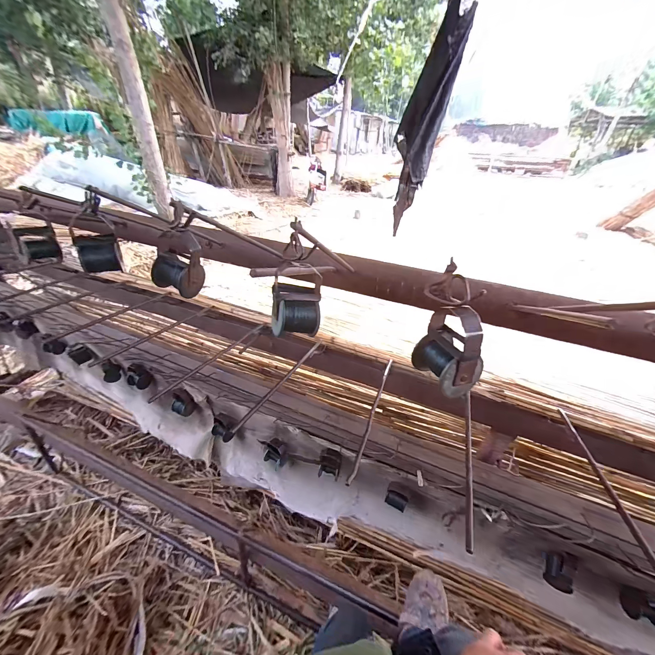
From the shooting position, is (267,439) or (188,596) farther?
(188,596)

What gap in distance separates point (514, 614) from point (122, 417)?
1.728 metres

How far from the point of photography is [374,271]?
52.8 cm

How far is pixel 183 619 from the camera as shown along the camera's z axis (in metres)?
0.834

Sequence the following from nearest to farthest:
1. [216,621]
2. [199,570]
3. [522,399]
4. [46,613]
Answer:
[522,399] < [46,613] < [216,621] < [199,570]

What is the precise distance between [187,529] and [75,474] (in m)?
0.542

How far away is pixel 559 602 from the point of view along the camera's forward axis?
618 millimetres

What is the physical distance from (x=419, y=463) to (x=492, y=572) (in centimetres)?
38.4

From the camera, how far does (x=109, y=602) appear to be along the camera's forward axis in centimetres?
74.7

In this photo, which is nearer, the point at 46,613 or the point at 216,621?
the point at 46,613

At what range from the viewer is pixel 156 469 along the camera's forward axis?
1185 millimetres

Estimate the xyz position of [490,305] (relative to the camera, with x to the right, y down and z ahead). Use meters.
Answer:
(0.271, -0.037, 0.465)

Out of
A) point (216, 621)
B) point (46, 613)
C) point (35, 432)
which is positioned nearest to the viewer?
point (46, 613)

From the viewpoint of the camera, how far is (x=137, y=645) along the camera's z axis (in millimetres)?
748

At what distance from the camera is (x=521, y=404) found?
519 millimetres

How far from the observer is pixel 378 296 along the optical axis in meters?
0.540

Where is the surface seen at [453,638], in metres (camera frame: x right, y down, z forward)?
(0.163, 0.402, 0.363)

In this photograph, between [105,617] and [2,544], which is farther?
[2,544]

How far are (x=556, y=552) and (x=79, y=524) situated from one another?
1.396 metres

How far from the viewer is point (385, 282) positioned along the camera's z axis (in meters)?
0.525

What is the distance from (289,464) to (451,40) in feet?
7.962

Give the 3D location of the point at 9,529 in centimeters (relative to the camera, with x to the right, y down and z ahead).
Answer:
(-101.0, 64.4, 89.1)

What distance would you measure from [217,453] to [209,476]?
0.437 meters
